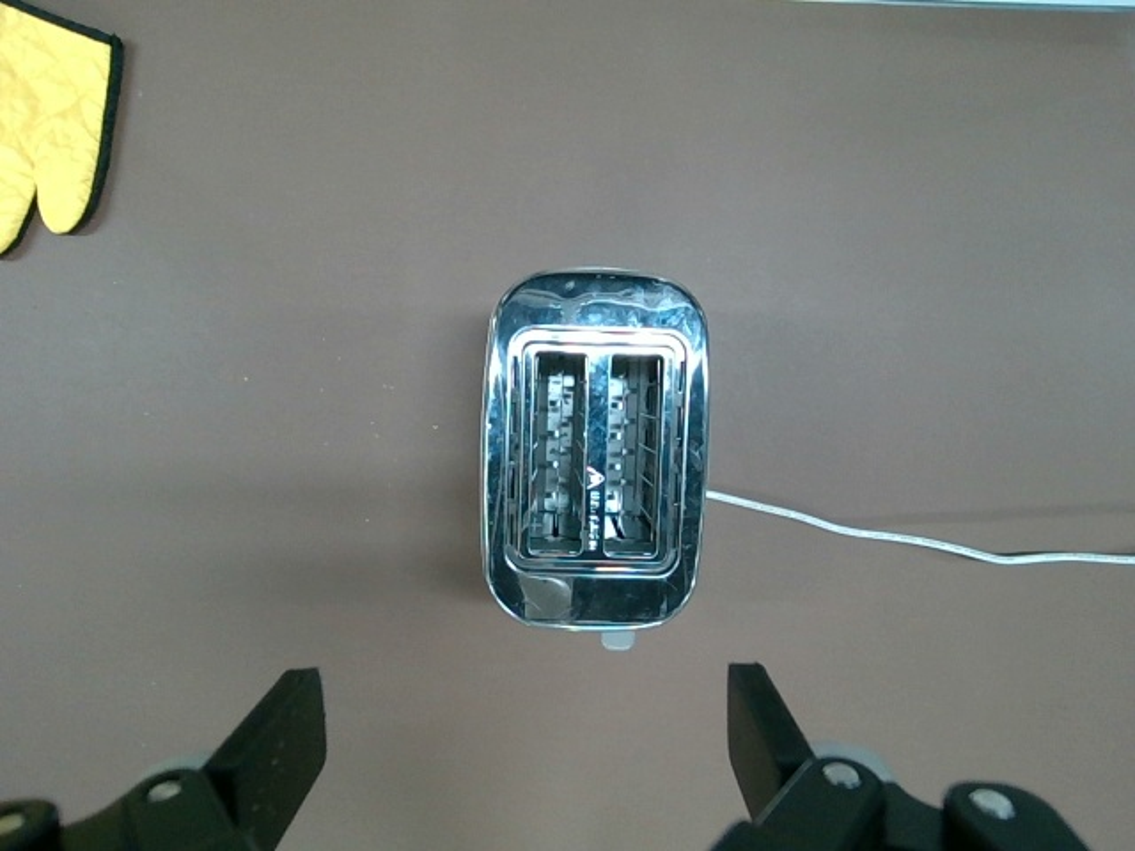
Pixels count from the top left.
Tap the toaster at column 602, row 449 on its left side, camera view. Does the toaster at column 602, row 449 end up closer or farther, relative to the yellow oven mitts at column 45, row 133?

Farther

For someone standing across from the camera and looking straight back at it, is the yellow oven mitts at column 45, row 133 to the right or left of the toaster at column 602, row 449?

Right

